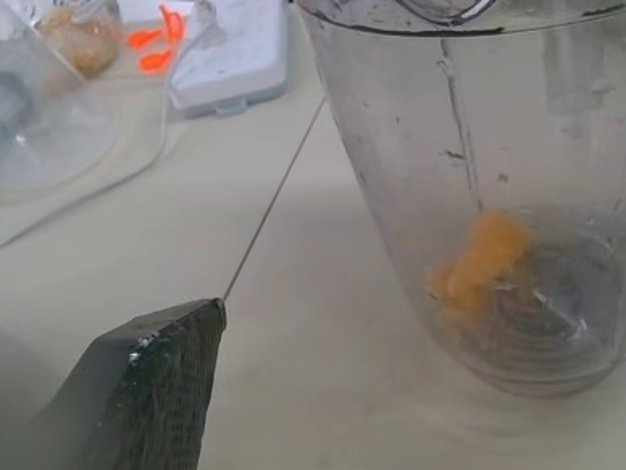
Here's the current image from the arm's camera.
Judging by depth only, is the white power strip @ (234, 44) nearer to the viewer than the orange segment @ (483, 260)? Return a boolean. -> false
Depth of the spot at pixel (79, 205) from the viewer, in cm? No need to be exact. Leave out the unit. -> 43
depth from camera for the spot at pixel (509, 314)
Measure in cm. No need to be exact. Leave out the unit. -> 19
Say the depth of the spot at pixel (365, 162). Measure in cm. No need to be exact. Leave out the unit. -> 18
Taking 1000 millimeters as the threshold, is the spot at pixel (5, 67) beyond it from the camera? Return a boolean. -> false
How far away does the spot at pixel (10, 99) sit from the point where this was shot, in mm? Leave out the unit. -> 470
